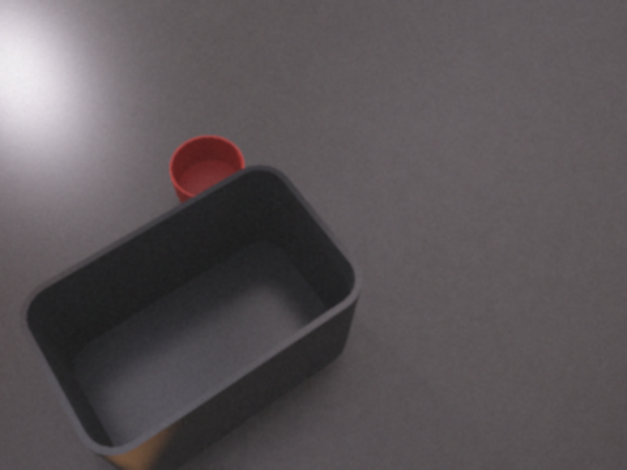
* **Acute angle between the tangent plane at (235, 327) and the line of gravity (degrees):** 90°
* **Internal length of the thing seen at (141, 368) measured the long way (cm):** 35.8 centimeters
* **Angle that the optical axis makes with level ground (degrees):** 62°
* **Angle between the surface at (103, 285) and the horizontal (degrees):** 90°
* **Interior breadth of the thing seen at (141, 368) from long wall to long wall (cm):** 21.6 centimeters
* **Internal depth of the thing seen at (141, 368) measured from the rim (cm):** 20.5 centimeters
